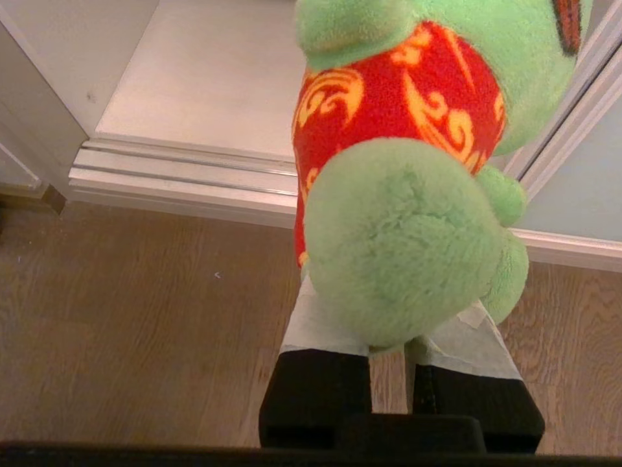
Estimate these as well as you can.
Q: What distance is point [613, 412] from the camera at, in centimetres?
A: 66.0 centimetres
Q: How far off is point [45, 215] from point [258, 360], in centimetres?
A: 50.4 centimetres
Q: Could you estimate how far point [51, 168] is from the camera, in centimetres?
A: 75.4 centimetres
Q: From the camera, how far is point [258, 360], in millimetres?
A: 707 millimetres
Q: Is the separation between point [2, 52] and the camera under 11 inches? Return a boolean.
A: false
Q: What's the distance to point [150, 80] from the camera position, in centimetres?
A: 87.0 centimetres
